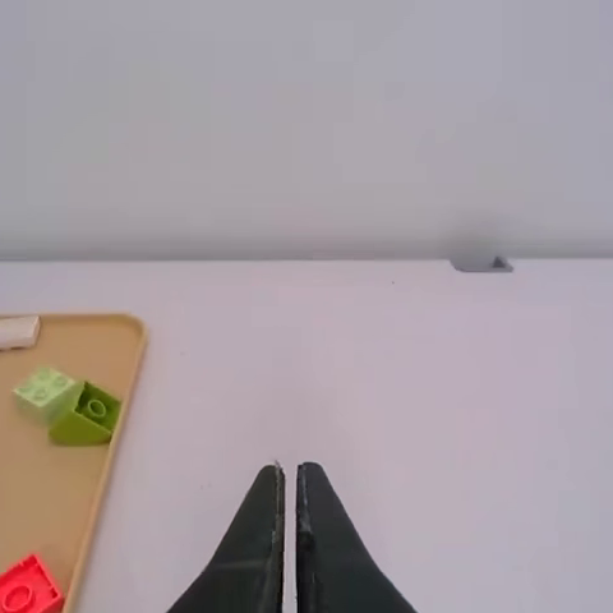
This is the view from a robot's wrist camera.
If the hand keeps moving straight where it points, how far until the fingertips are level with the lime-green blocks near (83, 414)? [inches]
7.7 inches
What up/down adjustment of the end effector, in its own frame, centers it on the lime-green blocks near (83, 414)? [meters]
0.134 meters down
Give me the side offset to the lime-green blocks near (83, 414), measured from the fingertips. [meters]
0.133 meters to the left
